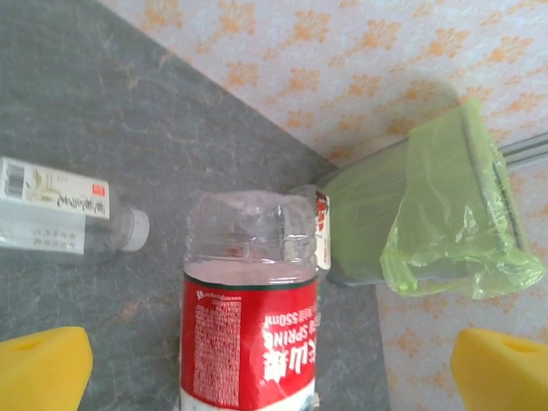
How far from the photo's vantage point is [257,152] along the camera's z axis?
0.580 metres

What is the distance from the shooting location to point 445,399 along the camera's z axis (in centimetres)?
67.0

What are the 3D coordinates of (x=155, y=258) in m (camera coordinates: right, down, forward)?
(-0.127, 0.057, 0.383)

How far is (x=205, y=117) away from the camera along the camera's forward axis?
0.506m

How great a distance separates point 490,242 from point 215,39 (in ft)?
1.421

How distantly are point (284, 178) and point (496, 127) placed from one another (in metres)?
0.406

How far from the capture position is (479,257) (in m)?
0.456

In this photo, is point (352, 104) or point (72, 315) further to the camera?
point (352, 104)

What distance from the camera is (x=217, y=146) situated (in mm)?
510

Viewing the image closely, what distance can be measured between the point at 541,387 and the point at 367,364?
65.9 cm

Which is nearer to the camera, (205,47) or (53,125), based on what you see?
(53,125)

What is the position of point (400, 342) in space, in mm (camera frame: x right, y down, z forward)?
(263, 286, 757)

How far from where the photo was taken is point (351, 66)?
21.04 inches

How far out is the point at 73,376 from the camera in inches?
3.33

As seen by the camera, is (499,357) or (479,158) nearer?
(499,357)

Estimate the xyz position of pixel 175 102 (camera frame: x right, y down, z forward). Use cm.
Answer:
(-12.8, -13.4, 47.0)

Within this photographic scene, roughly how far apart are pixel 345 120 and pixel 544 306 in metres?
0.467

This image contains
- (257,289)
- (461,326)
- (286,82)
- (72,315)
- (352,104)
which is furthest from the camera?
(461,326)

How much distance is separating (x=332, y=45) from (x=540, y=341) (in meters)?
0.588

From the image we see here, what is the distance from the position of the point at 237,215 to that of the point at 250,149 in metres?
0.419

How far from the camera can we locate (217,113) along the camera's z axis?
52.8cm

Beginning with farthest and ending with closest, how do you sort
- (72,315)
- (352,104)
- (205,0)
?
(352,104) > (205,0) > (72,315)

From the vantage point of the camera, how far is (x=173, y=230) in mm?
412
